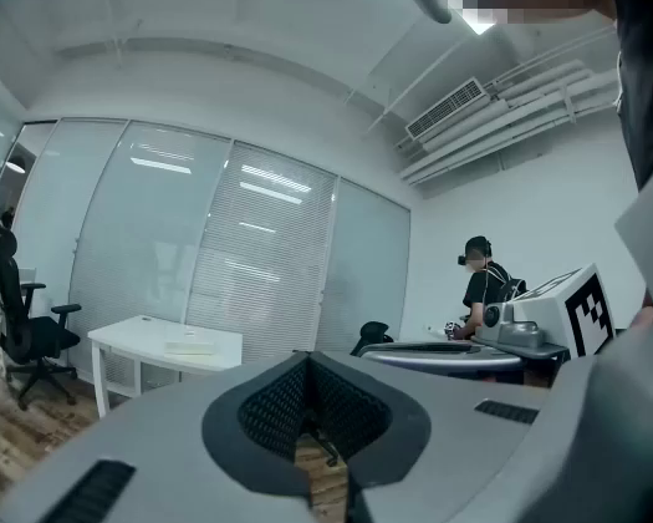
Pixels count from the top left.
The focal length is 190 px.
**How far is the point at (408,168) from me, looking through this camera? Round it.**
2.10 m

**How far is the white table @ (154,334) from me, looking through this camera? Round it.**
0.75 m

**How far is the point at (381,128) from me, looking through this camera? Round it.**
2.20 m

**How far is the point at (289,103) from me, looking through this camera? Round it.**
1.61 m

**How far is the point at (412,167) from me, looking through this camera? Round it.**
2.05 m

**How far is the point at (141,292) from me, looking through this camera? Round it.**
0.97 m

